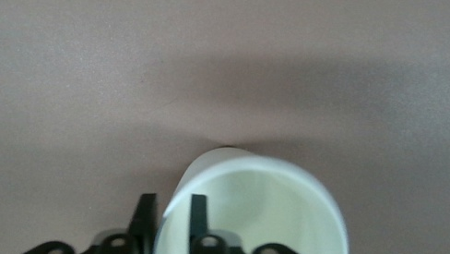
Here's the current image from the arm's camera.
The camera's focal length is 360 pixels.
Does the cup at column 266, row 199 appear on the left or right relative to the tool tip?
Answer: Compared with the jaws, the cup at column 266, row 199 is off to the right.
find the forward offset of the cup at column 266, row 199 from the fingertips along the tool axis
Report lengths in inches.
Answer: The cup at column 266, row 199 lies ahead of the gripper tips, along the gripper axis, by 1.4 inches.
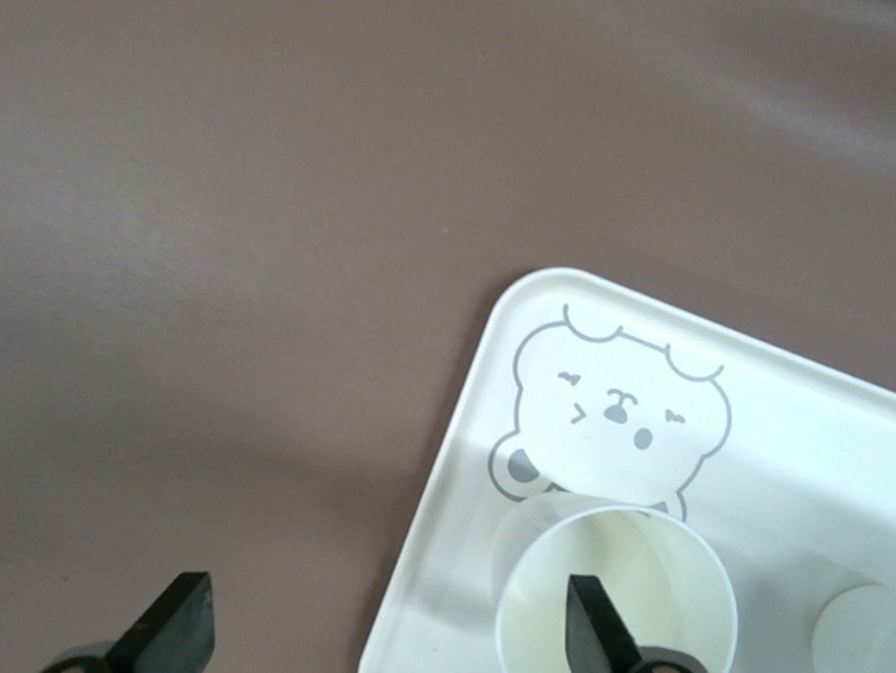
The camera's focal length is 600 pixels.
Does the cup at column 665, row 582 appear on the left or right relative to the tool tip?
Answer: Compared with the jaws, the cup at column 665, row 582 is off to the right.
find the forward offset of the cup at column 665, row 582 from the fingertips along the tool axis
Report lengths in inches.
Answer: The cup at column 665, row 582 lies ahead of the gripper tips, along the gripper axis, by 2.3 inches.
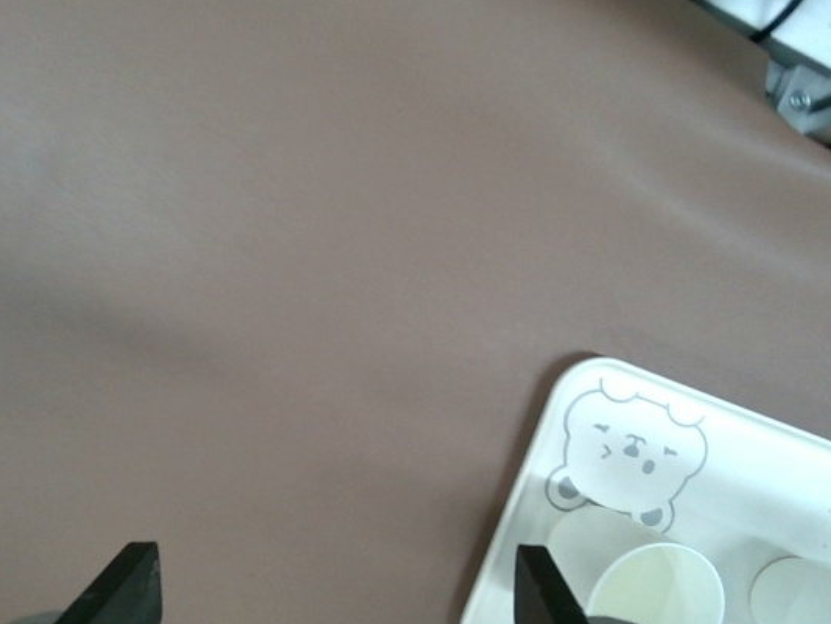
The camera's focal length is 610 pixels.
Does the cup at column 624, row 571 appear on the left or right relative to the tool tip?
Answer: Compared with the jaws, the cup at column 624, row 571 is off to the right.
find the forward offset of the cup at column 624, row 571 from the fingertips along the tool axis
Report lengths in inches.
Answer: The cup at column 624, row 571 lies ahead of the gripper tips, along the gripper axis, by 5.9 inches.
